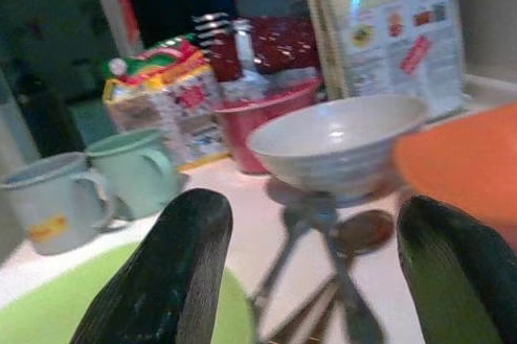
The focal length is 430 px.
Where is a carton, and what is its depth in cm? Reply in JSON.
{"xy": [387, 19], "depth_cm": 44.5}
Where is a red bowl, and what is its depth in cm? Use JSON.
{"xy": [256, 117], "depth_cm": 44.3}
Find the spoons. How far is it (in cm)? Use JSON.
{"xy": [344, 278], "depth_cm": 26.1}
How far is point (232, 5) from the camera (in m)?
0.62
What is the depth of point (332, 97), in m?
0.52
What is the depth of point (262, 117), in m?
0.44
